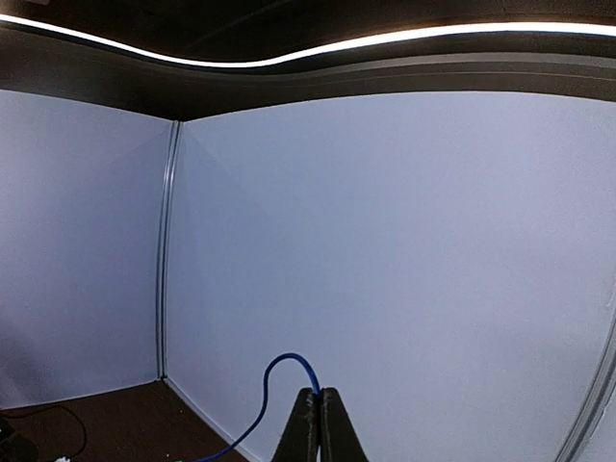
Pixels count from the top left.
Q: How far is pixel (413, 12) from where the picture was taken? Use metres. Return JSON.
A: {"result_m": 2.06}
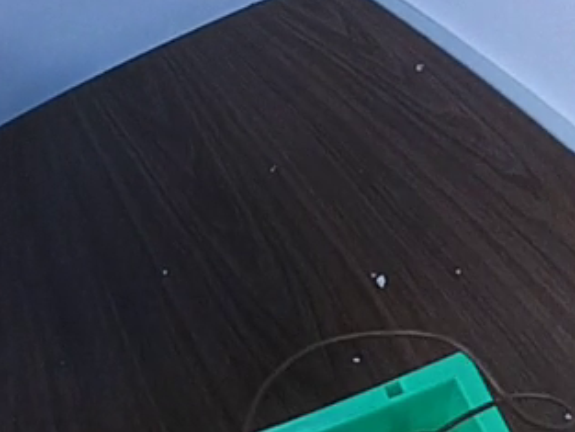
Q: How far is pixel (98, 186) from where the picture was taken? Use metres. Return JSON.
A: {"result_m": 0.48}
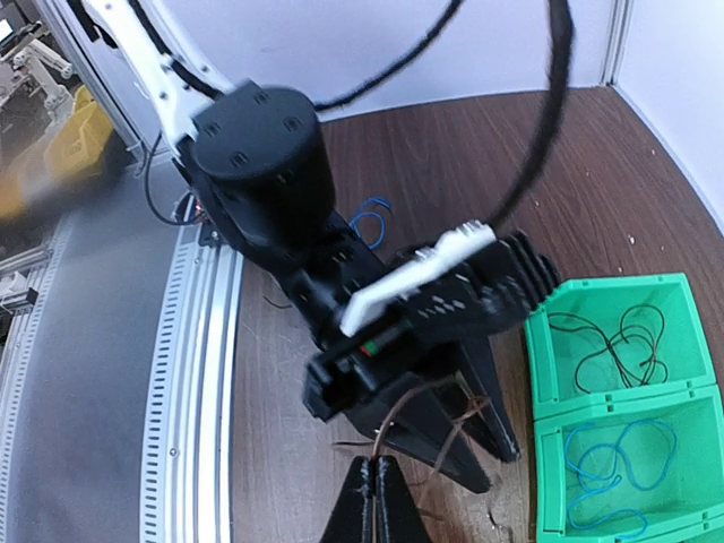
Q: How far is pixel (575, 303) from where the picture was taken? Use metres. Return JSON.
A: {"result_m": 0.35}
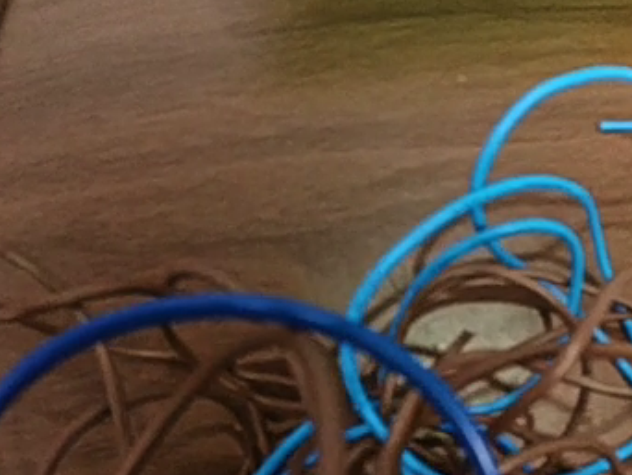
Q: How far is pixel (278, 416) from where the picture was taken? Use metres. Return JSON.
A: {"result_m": 0.10}
